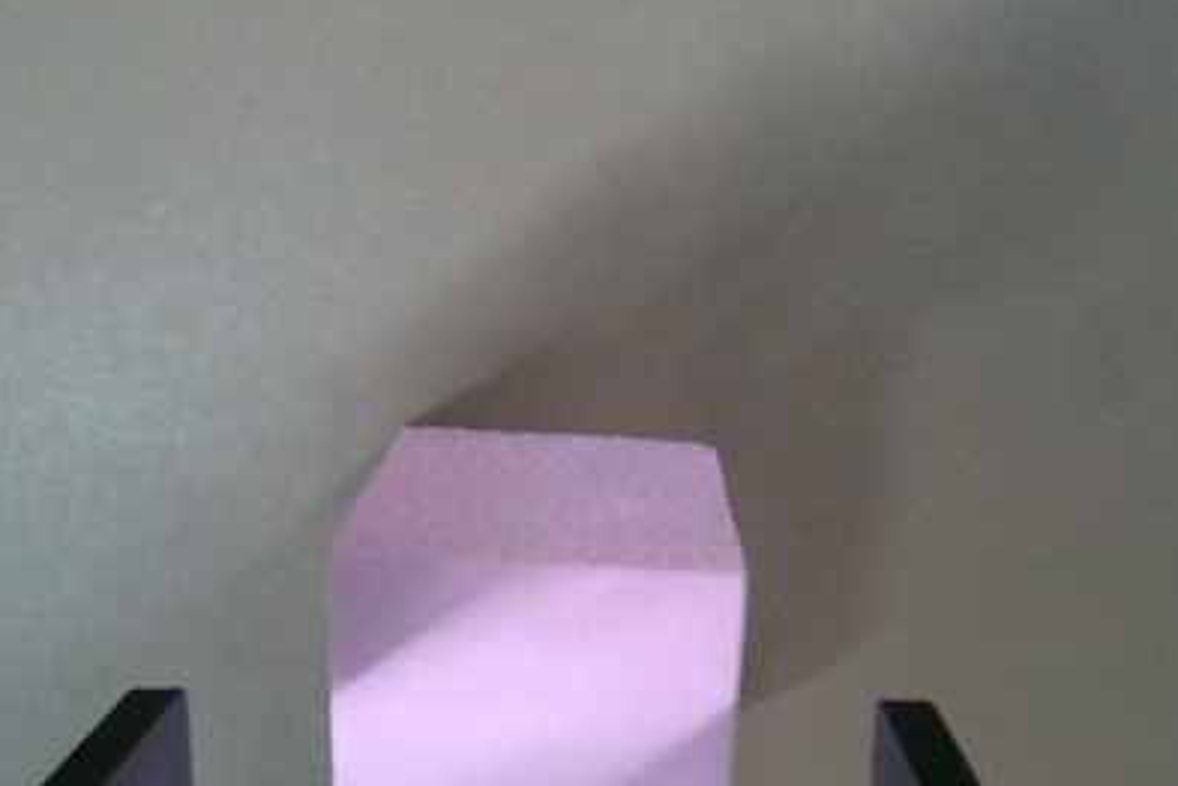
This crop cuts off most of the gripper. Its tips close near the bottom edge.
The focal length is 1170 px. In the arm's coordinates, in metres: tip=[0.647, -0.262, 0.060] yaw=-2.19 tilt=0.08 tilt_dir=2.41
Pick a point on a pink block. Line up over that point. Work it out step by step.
Pink block: pixel (532, 727)
Where the gripper would land: (533, 753)
Gap right in the picture ~ 0.000 m
Gap up in the picture ~ 0.004 m
Picture right, in the arm's axes = (cos(yaw), sin(yaw)) = (cos(-2.19), sin(-2.19)) = (-0.580, -0.814)
Picture up, in the arm's axes = (-sin(yaw), cos(yaw)) = (0.814, -0.580)
Move = gap right * picture right + gap up * picture up = 0.000 * (-0.580, -0.814) + 0.004 * (0.814, -0.580) = (0.003, -0.002) m
Goal = tip + move = (0.647, -0.262) + (0.003, -0.002) = (0.650, -0.264) m
Distance to move = sqrt(0.003**2 + (-0.002)**2) = 0.004 m
Already lined up (within 0.02 m)? 0.004 < 0.02, so yes
